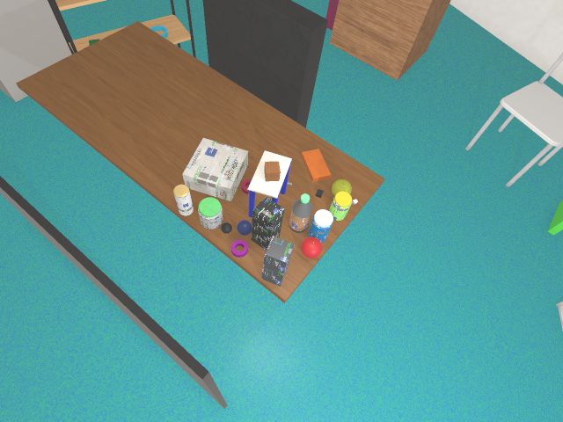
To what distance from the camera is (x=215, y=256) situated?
210.0 cm

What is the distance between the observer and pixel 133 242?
82.64 inches

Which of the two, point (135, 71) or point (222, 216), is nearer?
point (222, 216)

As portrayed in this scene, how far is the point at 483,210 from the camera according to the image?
2439 mm

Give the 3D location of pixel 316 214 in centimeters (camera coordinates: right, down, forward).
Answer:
(11.8, 1.4, 125.2)

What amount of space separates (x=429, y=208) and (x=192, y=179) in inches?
65.92

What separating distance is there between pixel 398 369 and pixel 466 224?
106.0cm

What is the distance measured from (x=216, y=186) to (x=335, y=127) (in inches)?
62.65

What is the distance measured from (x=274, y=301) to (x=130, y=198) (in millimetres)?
1079

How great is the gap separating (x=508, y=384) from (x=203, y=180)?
184.1cm

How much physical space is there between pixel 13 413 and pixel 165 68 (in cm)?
171.2

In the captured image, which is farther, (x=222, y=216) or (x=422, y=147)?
(x=422, y=147)

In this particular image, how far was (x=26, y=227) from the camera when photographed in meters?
2.09

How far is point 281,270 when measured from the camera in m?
1.13

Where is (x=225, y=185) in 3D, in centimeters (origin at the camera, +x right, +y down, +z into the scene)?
(-20.4, -9.5, 133.9)

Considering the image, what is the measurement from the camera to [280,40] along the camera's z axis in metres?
1.98

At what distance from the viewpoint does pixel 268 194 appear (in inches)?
47.58

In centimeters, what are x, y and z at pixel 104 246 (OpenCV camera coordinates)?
(-99.9, 20.1, 207.0)

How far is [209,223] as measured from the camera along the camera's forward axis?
129.9 cm

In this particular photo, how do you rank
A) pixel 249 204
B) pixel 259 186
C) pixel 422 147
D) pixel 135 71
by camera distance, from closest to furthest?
pixel 259 186 < pixel 249 204 < pixel 135 71 < pixel 422 147

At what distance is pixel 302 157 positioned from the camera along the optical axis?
154.3 centimetres

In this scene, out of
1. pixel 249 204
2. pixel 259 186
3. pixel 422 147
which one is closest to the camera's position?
pixel 259 186
